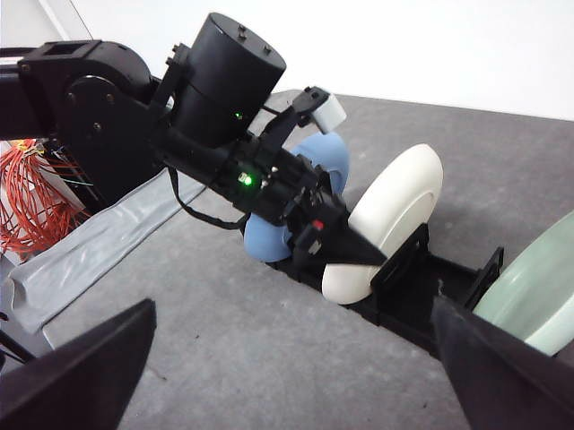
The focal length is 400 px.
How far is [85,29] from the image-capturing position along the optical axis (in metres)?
1.787

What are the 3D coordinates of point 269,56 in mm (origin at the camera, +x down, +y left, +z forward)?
(-110, 18, 284)

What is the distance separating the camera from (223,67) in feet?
0.891

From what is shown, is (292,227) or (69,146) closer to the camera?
(69,146)

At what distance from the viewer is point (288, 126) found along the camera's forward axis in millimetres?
331

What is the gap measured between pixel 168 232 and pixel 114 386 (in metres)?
0.694

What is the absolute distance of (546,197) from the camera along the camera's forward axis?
0.552m

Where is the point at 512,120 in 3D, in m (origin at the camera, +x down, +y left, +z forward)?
(-0.161, -0.376, 0.704)

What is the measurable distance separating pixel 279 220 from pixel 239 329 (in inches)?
9.41

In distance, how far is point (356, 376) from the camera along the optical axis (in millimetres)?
439

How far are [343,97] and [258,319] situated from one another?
2.082ft

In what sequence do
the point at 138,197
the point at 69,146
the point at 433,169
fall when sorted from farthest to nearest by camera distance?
the point at 138,197 → the point at 433,169 → the point at 69,146

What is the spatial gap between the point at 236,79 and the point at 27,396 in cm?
23.9

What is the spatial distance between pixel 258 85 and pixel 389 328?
1.038 feet

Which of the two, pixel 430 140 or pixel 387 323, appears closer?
pixel 387 323

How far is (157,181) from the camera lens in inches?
36.19

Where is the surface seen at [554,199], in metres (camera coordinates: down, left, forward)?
(-0.019, -0.347, 0.545)

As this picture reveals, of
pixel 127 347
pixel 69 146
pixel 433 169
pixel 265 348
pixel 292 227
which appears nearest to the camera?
pixel 127 347

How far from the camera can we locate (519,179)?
0.592m

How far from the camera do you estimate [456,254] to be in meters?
0.524

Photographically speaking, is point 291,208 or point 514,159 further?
point 514,159

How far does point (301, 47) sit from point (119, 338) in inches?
39.04

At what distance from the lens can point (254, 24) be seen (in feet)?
3.448
